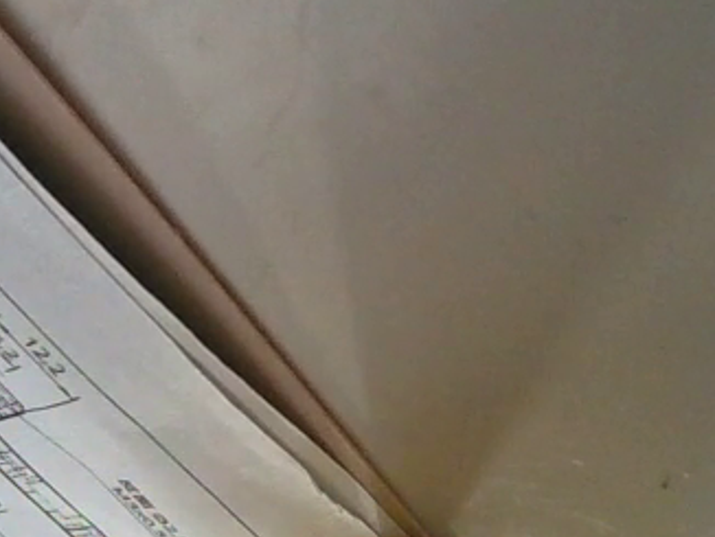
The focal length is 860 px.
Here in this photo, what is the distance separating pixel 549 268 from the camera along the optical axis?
0.213ft

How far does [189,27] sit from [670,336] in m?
0.04

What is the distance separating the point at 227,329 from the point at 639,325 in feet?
0.12

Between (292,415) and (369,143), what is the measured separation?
0.03 meters

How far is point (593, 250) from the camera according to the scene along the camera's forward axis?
63 mm

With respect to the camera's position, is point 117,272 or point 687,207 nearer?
point 687,207

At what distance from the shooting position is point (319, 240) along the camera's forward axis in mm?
71

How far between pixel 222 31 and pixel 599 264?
0.106 ft

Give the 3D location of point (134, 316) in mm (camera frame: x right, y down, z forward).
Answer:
(-21, 5, 82)

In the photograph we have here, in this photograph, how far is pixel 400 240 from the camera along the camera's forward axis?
68 mm

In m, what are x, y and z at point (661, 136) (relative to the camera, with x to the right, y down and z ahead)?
(0.020, -0.009, 0.056)

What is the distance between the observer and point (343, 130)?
64 mm

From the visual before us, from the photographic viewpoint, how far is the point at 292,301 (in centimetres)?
7.6

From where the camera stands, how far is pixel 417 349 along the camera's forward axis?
74 mm

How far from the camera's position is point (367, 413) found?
81 millimetres

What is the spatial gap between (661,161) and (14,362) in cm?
6.9

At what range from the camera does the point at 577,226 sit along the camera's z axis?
6.2 cm

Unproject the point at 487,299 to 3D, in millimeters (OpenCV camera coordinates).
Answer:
(11, 2, 69)

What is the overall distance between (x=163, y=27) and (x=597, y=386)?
4.4 cm
